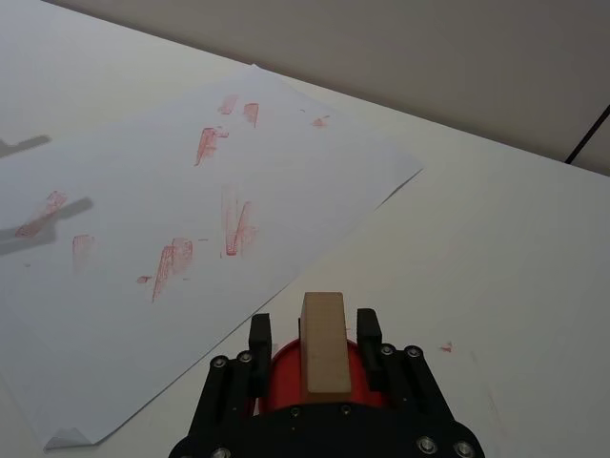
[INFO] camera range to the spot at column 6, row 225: 10 inches
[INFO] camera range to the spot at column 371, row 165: 13 inches
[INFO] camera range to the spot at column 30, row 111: 13 inches
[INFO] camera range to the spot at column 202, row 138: 13 inches
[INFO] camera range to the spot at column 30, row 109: 13 inches
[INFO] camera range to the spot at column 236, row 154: 13 inches
